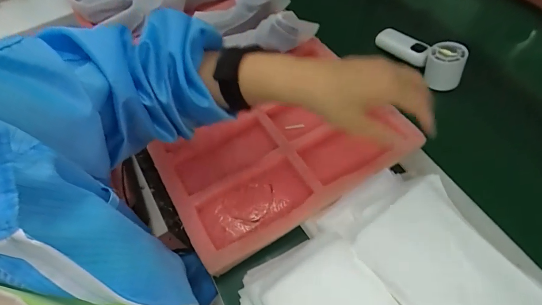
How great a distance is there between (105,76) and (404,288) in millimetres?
365

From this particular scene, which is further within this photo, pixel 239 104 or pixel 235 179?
pixel 235 179

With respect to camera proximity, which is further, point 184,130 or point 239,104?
point 184,130

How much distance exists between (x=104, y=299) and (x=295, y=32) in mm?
445

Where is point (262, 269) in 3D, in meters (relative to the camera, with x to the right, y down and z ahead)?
(-0.010, 0.141, 0.386)

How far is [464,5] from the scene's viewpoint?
3.349ft

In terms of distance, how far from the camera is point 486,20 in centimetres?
107.6

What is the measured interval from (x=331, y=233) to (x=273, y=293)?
99 millimetres

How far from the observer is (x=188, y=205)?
41.7cm

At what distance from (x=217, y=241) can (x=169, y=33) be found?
24.3 cm

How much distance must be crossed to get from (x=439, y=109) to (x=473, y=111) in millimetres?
107

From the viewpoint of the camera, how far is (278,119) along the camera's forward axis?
0.506m

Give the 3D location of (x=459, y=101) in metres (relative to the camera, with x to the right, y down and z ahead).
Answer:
(0.619, -0.167, 1.057)

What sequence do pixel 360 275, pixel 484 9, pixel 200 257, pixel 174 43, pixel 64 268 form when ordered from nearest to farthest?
pixel 64 268 < pixel 174 43 < pixel 360 275 < pixel 200 257 < pixel 484 9

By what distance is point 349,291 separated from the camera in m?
0.347

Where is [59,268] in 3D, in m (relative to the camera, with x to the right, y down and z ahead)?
(-0.122, 0.067, 0.186)

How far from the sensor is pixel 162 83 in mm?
315

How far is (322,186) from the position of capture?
41.2 cm

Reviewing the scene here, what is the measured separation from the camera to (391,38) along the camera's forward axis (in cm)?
54.9

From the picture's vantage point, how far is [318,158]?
44.0 cm

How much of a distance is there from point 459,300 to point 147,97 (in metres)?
0.377

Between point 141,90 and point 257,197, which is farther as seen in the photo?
point 257,197

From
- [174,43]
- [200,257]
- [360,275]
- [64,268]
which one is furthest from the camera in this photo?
[200,257]
